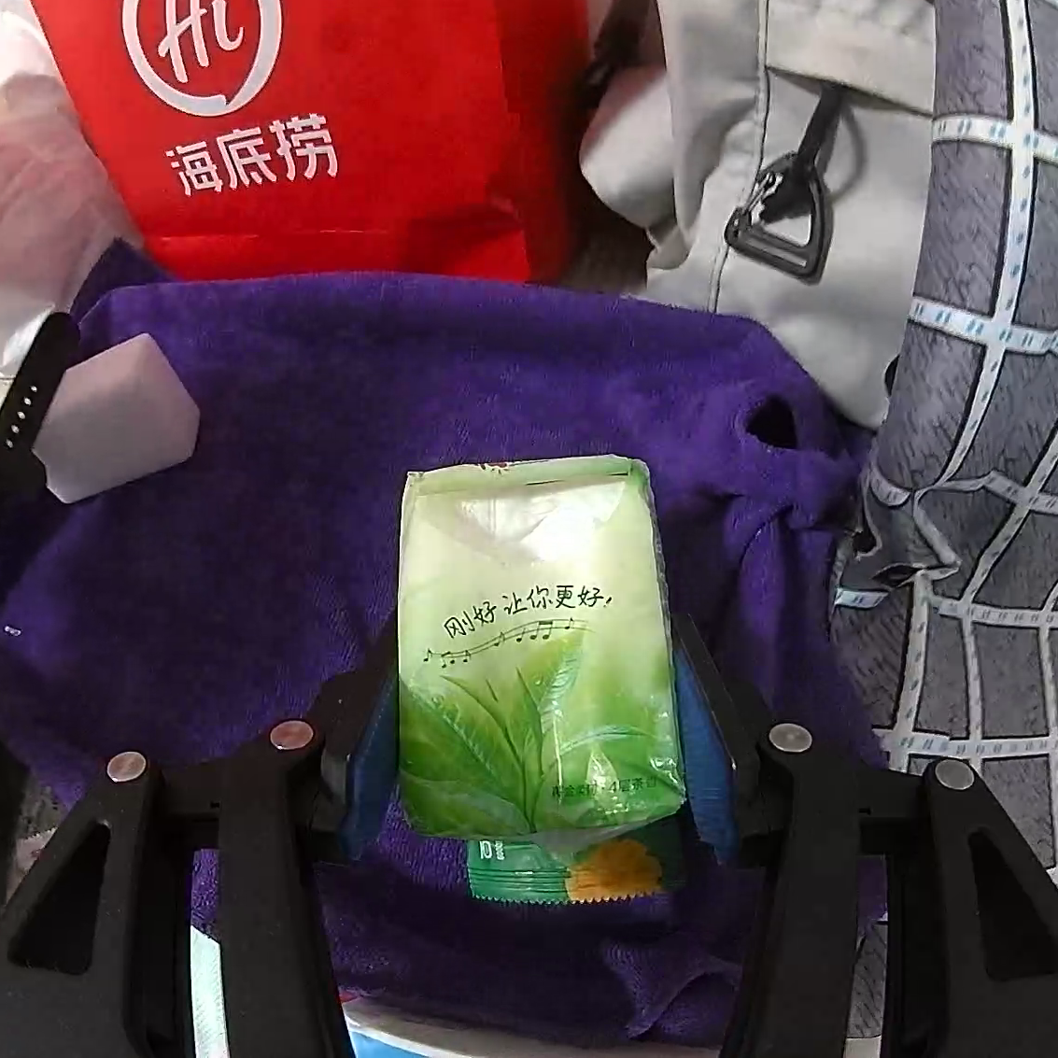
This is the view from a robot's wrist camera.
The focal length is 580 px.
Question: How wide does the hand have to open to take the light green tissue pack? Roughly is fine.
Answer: 5 cm

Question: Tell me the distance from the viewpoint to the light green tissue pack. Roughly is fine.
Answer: 10 cm

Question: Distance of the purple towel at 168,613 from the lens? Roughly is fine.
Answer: 17 cm

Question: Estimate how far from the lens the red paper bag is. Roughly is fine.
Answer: 14 cm

